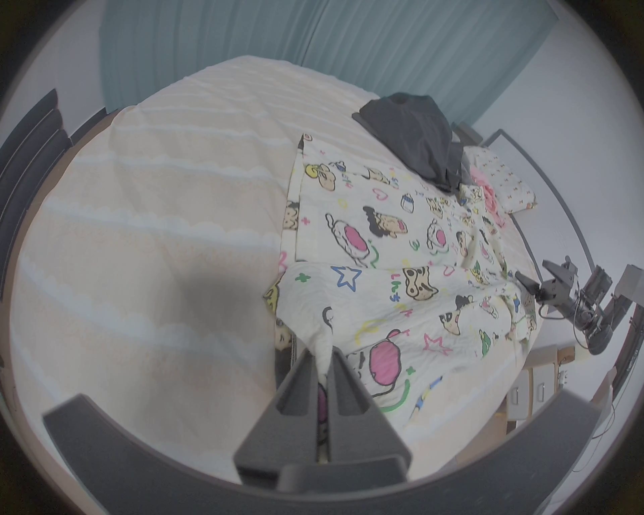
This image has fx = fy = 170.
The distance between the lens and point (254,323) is 4.0 in.
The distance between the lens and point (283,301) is 4.1 in.
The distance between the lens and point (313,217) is 6.1 in.
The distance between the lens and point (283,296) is 4.2 in.
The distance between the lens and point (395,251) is 6.9 in.
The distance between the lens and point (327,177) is 7.4 in.
